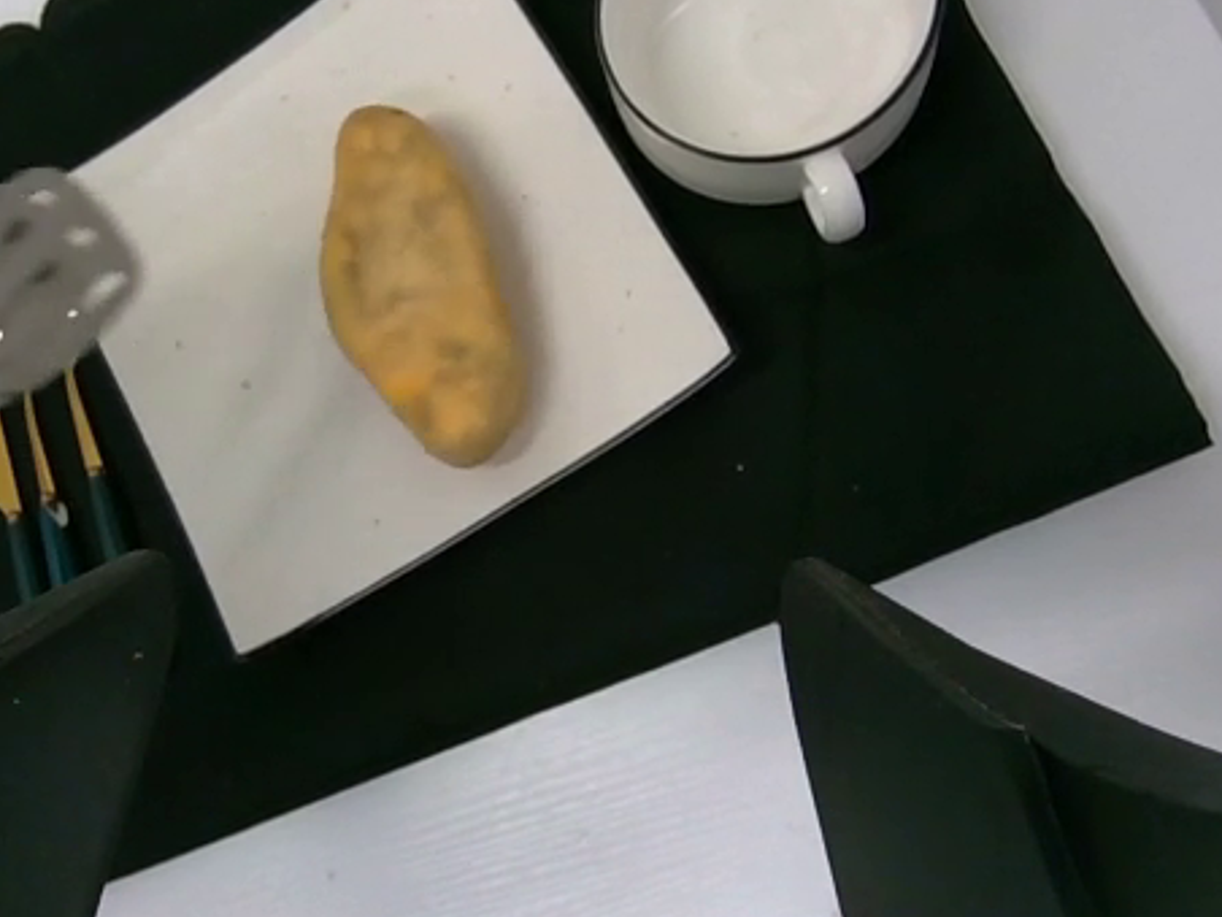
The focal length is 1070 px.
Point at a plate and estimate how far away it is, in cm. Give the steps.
Pixel: (306, 496)
Edges: (136, 417), (597, 129)
Span in pixels = √((597 - 136)² + (417 - 129)²) = 544 px
Real span ≈ 21.0 cm
Distance = focal length × real span / span in pixels = 1070 × 21.0 / 544 = 41.3 cm
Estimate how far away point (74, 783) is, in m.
0.12
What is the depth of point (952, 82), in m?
0.35
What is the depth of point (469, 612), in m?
0.38
